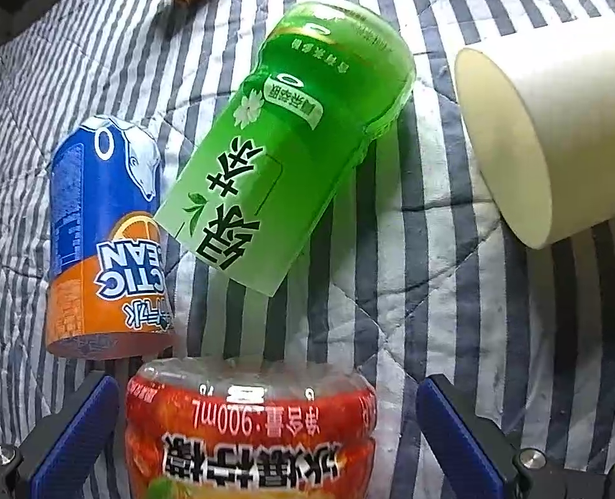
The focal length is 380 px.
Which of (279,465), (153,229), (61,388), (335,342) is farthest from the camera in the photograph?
(61,388)

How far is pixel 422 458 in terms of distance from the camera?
13.6 cm

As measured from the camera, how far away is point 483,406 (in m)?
0.133

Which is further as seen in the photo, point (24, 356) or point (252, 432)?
point (24, 356)

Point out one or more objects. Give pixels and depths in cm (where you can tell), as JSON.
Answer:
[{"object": "orange cup", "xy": [248, 496], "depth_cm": 8.5}, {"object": "bed", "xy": [543, 396], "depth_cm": 12.5}, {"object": "green cup", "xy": [282, 148], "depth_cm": 13.1}, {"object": "cream cup", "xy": [586, 124]}, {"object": "blue cup", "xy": [105, 242], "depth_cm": 15.6}]

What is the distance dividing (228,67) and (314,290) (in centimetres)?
16.1

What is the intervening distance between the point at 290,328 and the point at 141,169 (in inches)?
4.37

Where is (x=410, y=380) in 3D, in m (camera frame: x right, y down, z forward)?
(0.043, 0.053, 0.147)

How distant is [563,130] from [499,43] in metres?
0.035

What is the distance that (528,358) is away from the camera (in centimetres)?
13.2

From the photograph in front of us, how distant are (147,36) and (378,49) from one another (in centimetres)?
24.9

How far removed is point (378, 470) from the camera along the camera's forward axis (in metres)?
0.140

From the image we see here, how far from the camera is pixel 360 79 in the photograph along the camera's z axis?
13.3 centimetres

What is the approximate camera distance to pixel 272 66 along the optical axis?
0.447 feet

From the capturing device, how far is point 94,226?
0.513 feet

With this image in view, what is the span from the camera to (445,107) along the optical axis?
170 millimetres

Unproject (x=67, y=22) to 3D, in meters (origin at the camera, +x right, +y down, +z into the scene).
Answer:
(-0.318, -0.323, 0.384)

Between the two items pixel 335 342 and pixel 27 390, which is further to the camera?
pixel 27 390
